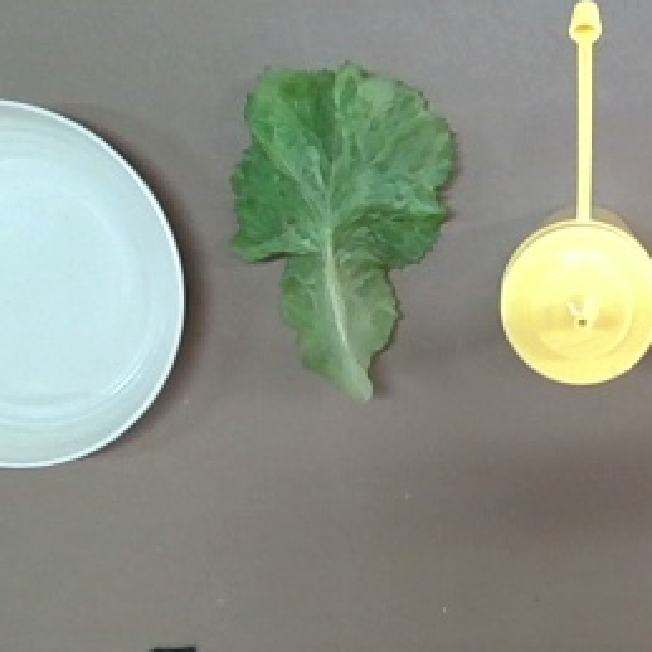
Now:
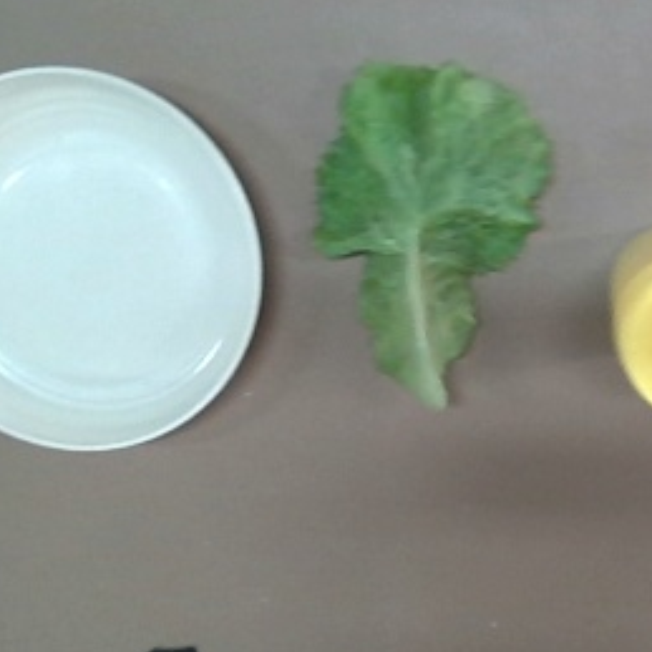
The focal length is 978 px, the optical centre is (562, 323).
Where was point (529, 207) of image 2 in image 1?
[438, 198]
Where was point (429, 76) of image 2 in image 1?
[329, 79]
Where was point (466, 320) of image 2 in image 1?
[388, 313]
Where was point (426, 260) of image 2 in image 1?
[342, 257]
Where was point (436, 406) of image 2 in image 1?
[363, 398]
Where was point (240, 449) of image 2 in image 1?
[182, 456]
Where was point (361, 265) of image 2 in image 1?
[281, 267]
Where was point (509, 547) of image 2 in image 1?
[451, 533]
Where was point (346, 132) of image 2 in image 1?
[255, 139]
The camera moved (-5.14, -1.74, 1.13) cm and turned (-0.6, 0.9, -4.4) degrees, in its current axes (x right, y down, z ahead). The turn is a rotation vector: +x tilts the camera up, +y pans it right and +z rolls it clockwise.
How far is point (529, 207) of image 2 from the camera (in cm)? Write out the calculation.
Same point in image 1: (438, 198)
Lens distortion: small
Corrected for the turn = (438, 198) rotated by (0.6, -0.9, 4.4) degrees = (433, 178)
Shift in x = 433 - 529 = -96 px
Pixels from centre = 433 - 562 = -129 px
Depth = (focal length * move right - pixels from centre * move ahead) / shift = (978 * (-5.14) - (-129) * 1.13) / (-96) = (-5026.92 - (-145.77)) / (-96) = -4881.15 / (-96) = 50.8 cm
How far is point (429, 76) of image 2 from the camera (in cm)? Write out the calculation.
Same point in image 1: (329, 79)
Lens distortion: small
Corrected for the turn = (329, 79) rotated by (0.6, -0.9, 4.4) degrees = (332, 49)
Shift in x = 332 - 429 = -97 px
Pixels from centre = 332 - 562 = -230 px
Depth = (focal length * move right - pixels from centre * move ahead) / shift = (978 * (-5.14) - (-230) * 1.13) / (-97) = (-5026.92 - (-259.9)) / (-97) = -4767.02 / (-97) = 49.1 cm
